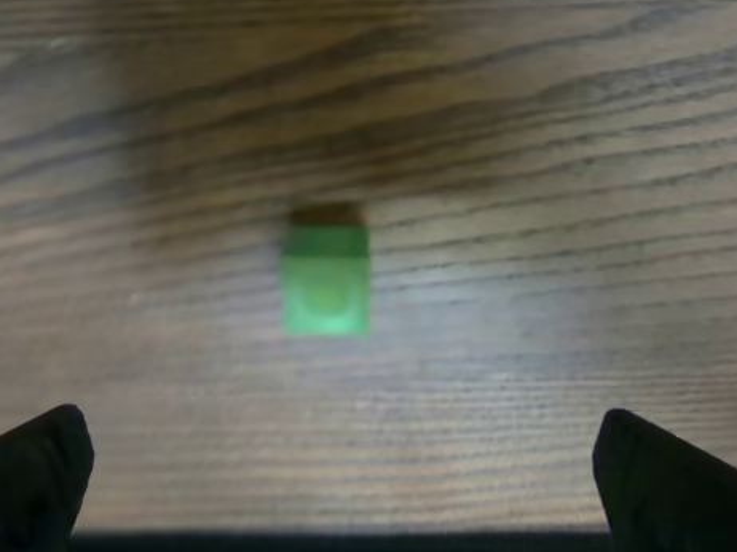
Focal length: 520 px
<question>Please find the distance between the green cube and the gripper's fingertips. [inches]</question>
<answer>2.3 in</answer>
